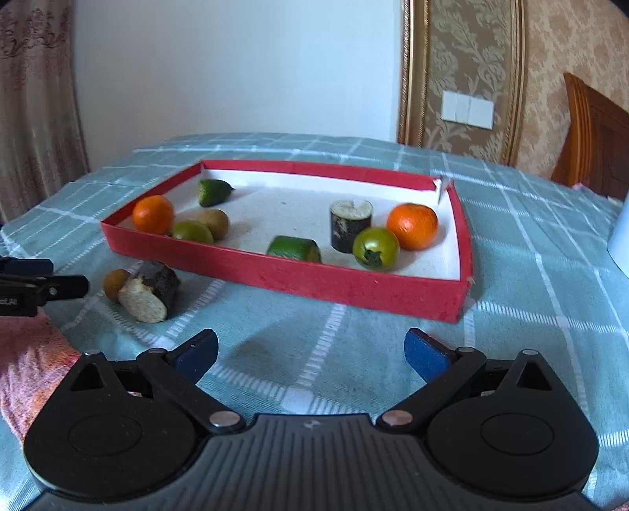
The distance from the camera to the red tray seen at (298, 275) is 183 mm.
Weighing the cloth seen at (256, 346) against the oranges seen at (412, 226) for camera distance, the nearer is the cloth.
When pixel (130, 117) and pixel (311, 337) are compared by camera distance, the farther is pixel (130, 117).
A straight line from pixel (230, 485) to the oranges seen at (412, 226) would be 221 mm long.
The z-distance from the camera to pixel (366, 177) is 322 mm.
The distance between the lens and pixel (340, 47) is 702 mm.
The vector from the red tray seen at (298, 275) to the cloth seen at (256, 346) has a length of 51 mm.
The distance between the lens and pixel (110, 303) is 186 mm.
